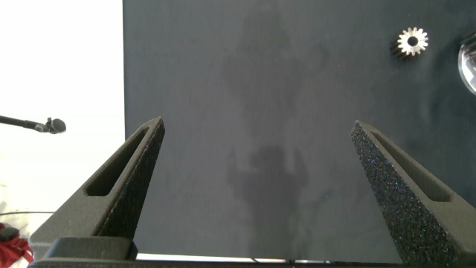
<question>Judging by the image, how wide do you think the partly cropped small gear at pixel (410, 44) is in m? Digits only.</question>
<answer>0.04</answer>
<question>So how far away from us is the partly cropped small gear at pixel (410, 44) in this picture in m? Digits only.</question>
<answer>0.37</answer>
